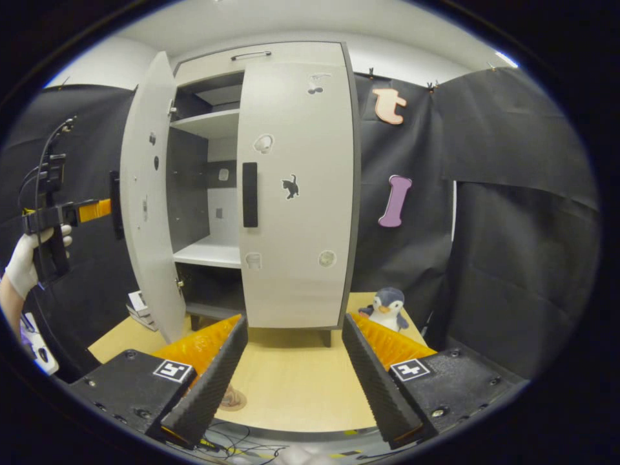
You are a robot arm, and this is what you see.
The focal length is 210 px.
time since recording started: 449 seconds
What depth does the camera see the toy penguin seen at (x=387, y=309) at? (in mm)
Answer:
558 millimetres
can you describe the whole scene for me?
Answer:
a pale cabinet with stickers on it stands on a light wooden surface, and its left door is open to show mostly empty shelves. a gloved hand on the left holds a black and orange device by the open door, while a plush penguin sits to the right. black sheets hang behind it all, with a letter t and a purple letter l on them, and two black and orange gripper jaws reach in from the bottom.
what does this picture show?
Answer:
a fisheye view of a cabinet with its left door open, standing on a light wooden surface with gripper jaws in the foreground.
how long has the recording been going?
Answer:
449 seconds
